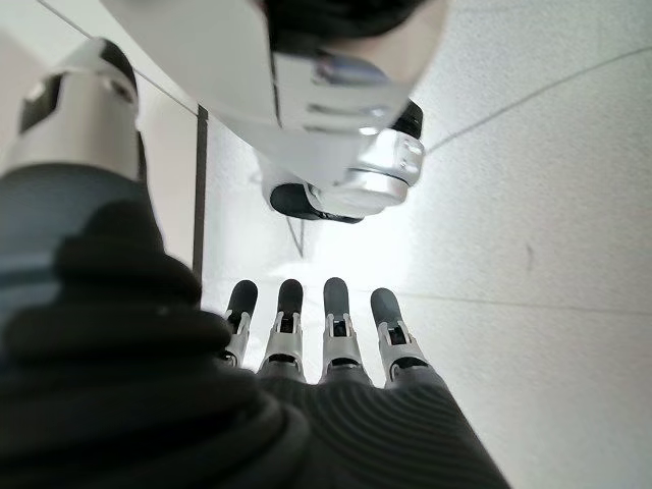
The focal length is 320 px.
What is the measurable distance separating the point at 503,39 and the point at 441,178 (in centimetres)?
26.5

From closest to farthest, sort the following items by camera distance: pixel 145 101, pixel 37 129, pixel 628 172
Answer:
1. pixel 37 129
2. pixel 145 101
3. pixel 628 172

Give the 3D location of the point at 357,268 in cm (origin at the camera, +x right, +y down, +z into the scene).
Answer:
(9.9, 7.8, 59.7)

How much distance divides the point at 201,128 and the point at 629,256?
0.79 m

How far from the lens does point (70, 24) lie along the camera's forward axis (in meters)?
0.29

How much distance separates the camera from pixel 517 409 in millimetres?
596

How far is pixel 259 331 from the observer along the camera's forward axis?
1.988 feet

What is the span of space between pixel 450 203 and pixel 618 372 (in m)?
0.43

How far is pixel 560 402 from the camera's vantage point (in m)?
0.59

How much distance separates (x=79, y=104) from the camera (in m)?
0.07

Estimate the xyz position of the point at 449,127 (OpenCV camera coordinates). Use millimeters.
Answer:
(261, -178, 582)

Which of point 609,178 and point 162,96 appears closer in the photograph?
point 162,96

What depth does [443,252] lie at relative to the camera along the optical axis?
1.940 feet

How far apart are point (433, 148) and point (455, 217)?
0.13m

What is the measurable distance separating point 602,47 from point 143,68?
75.3 centimetres

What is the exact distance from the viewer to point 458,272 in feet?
1.94

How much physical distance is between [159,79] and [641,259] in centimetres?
84.0

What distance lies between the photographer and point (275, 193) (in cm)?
58.3

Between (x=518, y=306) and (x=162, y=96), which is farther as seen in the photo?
(x=518, y=306)

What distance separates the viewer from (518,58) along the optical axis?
0.58 m

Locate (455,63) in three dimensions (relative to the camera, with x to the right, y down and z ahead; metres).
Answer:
(0.269, -0.290, 0.579)

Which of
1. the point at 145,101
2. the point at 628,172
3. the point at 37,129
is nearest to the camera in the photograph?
the point at 37,129

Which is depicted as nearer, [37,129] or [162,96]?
[37,129]
